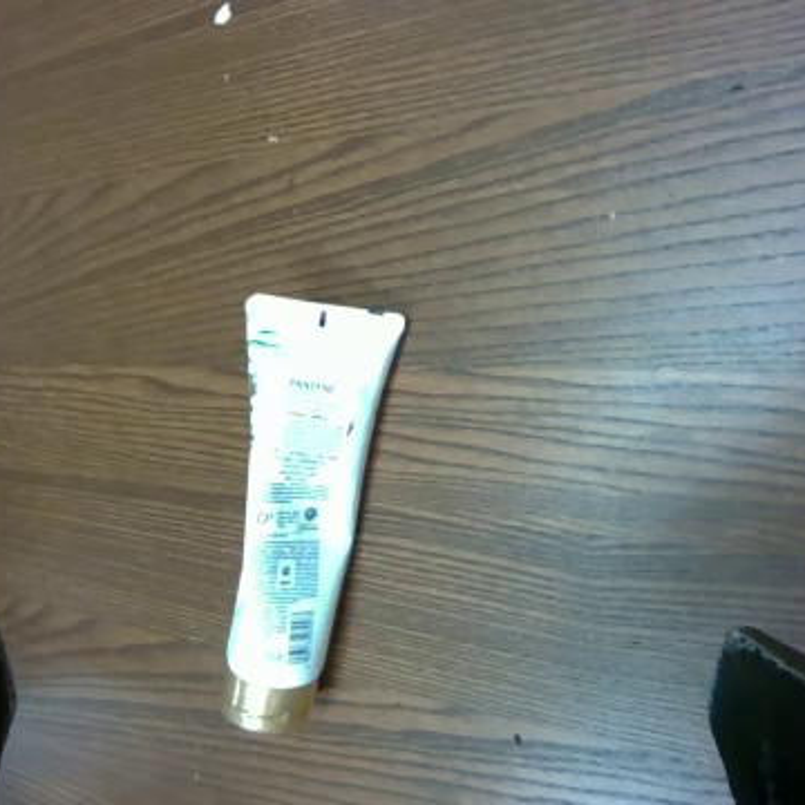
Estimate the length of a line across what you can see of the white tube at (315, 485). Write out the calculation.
Actual size ≈ 20.7 cm
Endpoints: (303, 719), (325, 306)
Size in pixels = √((325 − 303)² + (719 − 306)²) = 414 px
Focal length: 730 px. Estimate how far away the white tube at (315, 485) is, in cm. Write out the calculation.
Distance = focal length × actual size / size in pixels = 730 × 20.7 / 414 = 36.5 cm
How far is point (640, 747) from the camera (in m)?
0.311
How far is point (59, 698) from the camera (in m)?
0.494
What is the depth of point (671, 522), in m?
0.304
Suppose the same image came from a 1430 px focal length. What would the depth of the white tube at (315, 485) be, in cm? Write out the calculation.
Distance = focal length × actual size / size in pixels = 1430 × 20.7 / 414 = 71.5 cm
